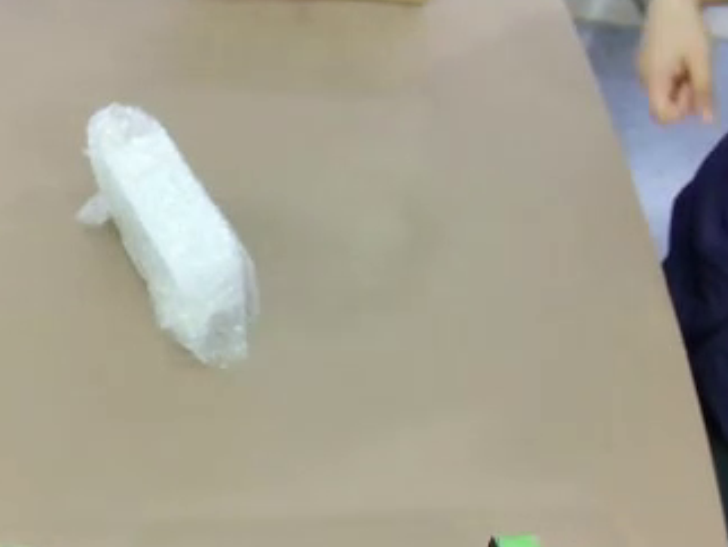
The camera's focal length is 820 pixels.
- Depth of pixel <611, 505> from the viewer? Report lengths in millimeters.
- 538 mm, roughly.
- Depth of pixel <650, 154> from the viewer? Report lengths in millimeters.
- 2038 mm, roughly.
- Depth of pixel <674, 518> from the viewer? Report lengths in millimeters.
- 537 mm, roughly.
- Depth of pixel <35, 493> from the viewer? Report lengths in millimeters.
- 497 mm, roughly.
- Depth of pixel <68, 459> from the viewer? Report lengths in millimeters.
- 513 mm, roughly.
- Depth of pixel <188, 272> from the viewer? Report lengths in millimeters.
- 512 mm, roughly.
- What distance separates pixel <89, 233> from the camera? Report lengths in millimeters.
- 615 mm.
